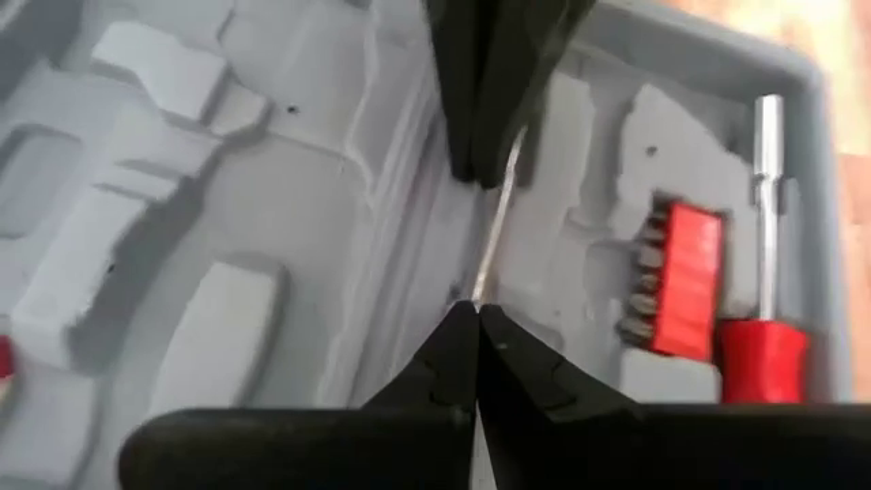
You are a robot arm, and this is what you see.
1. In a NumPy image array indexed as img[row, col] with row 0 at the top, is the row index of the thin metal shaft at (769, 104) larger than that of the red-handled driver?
No.
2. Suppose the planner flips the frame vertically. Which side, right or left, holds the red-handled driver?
Right.
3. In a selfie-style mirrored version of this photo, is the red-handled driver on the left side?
Yes.
